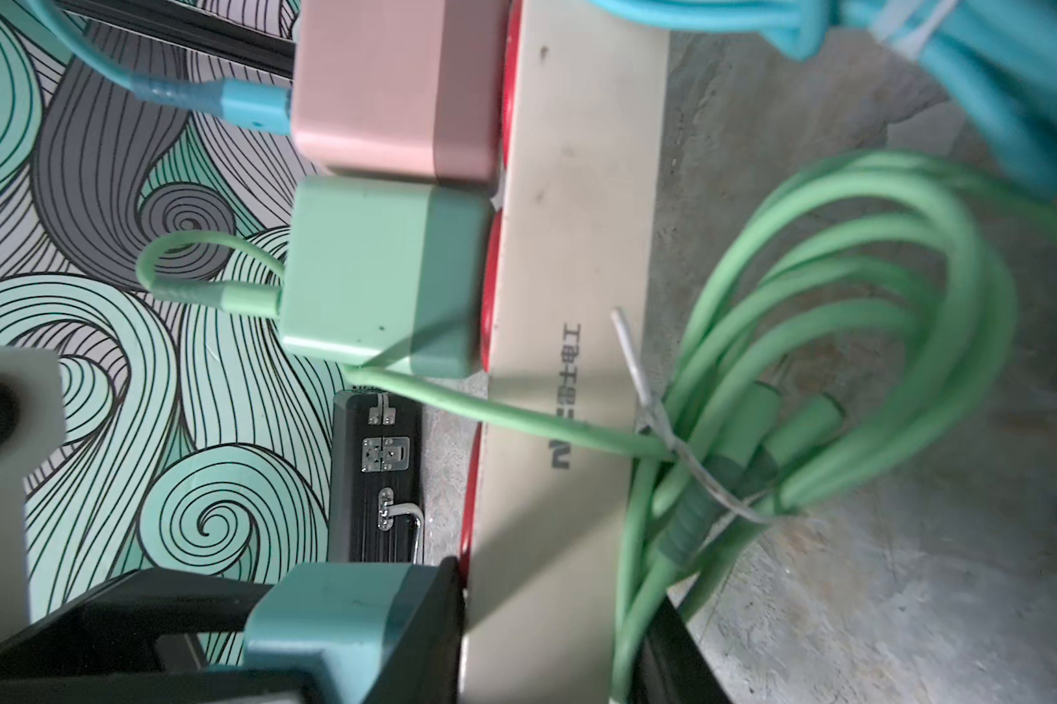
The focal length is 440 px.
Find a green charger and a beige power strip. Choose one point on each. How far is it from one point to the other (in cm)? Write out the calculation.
Green charger: pixel (375, 299), depth: about 8.8 cm
Beige power strip: pixel (591, 76), depth: about 7.7 cm
Difference across the image: about 5.5 cm
Depth difference = 8.8 - 7.7 = 1.1 cm
Straight-line distance = sqrt(difference across the image^2 + depth difference^2) = sqrt(5.5^2 + 1.1^2) = 5.6 cm
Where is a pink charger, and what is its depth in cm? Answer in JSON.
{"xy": [401, 39], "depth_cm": 8.4}
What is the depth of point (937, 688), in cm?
9.5
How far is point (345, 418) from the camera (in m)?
0.40
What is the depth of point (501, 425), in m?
0.07
